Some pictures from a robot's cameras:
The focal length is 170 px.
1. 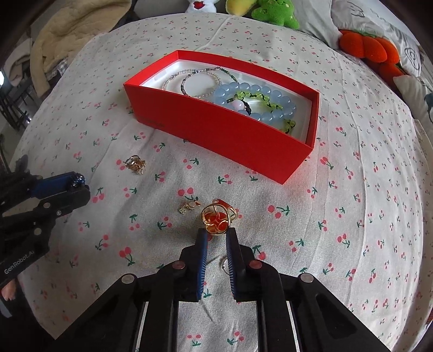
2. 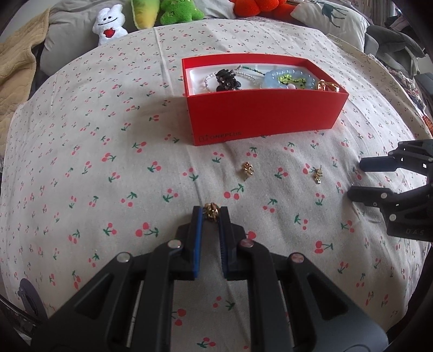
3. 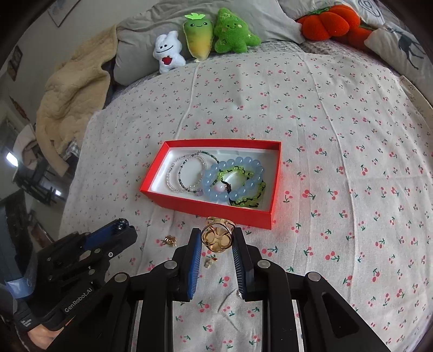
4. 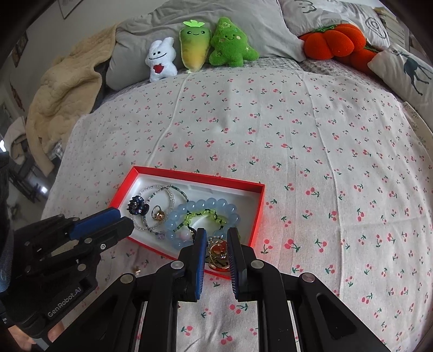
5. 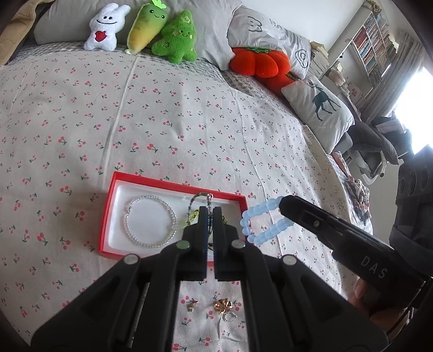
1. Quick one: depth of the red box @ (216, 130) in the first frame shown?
I'd say 125 mm.
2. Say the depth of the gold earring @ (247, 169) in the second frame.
142 mm or so.
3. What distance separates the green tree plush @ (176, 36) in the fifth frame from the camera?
393 mm or so.
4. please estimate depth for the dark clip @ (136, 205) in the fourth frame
The camera is 178 mm from the dark clip @ (136, 205) in the fourth frame.
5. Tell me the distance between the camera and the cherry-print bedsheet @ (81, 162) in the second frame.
146 mm.
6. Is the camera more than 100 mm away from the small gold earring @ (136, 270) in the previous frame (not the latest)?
yes
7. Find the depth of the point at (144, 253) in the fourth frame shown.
Its depth is about 195 mm.
